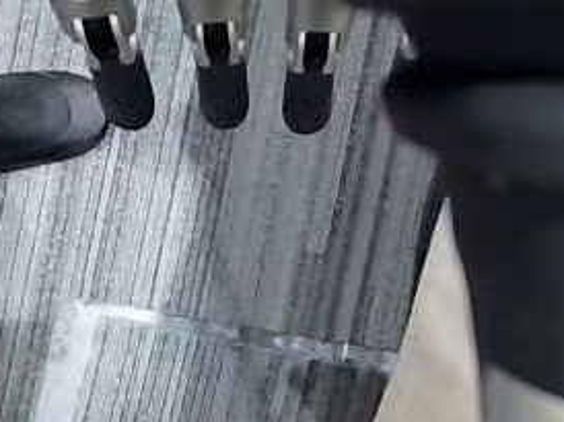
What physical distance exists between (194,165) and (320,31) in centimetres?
37.8

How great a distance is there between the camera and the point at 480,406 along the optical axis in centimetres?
7.4

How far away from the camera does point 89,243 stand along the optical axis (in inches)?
19.56

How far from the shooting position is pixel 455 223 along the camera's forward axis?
7.0 cm

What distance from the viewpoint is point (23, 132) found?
444mm

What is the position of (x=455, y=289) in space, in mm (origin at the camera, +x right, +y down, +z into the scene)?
(78, 35, 285)

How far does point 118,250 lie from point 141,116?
0.352m

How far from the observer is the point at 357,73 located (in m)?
0.537

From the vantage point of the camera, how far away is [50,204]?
488 millimetres

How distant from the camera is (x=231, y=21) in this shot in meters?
0.152

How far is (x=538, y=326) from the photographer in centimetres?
6.3

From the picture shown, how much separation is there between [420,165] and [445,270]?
269 mm

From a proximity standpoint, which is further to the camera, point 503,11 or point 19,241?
point 19,241

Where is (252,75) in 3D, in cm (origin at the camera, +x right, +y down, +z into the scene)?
(-2.6, -11.4, 51.9)

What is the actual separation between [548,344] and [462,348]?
0.703 ft

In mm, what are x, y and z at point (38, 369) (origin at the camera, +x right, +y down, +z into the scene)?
(-198, 128, 493)

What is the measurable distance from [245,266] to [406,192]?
0.515 ft

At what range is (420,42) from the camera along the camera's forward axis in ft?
0.206

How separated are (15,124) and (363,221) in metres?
0.293
